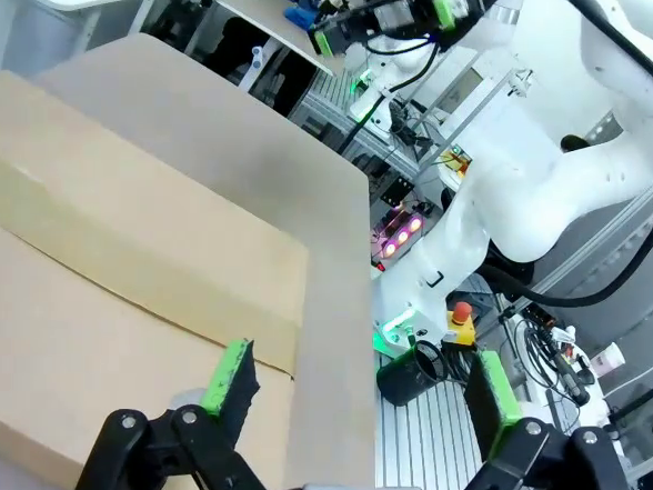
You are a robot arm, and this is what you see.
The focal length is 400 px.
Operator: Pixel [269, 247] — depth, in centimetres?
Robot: 33.1 centimetres
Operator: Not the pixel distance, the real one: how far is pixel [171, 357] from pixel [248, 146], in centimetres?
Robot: 53.8 centimetres
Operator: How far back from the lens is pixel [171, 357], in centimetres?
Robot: 21.2 centimetres
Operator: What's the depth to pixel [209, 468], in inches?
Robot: 2.9 inches
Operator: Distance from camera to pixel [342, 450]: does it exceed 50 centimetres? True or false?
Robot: False
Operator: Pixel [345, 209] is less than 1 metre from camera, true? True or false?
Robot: True
